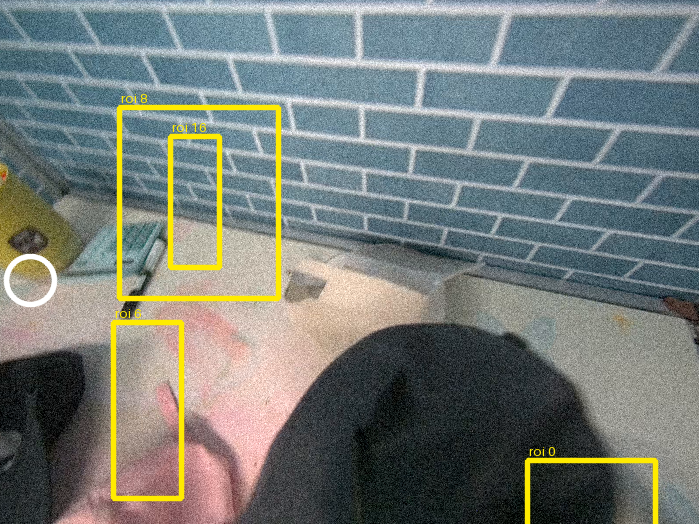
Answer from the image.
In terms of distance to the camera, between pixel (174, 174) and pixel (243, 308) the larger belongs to pixel (174, 174).
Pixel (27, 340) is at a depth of 44.4 centimetres.
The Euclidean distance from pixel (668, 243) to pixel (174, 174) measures 73.9 centimetres.
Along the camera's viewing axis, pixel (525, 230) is 41.7 centimetres out.
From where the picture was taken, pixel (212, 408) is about 37.5 centimetres away.
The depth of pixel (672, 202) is 33.1 centimetres.
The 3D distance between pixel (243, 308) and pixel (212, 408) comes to 13.7 centimetres.
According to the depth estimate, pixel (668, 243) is 37.0 centimetres from the camera.
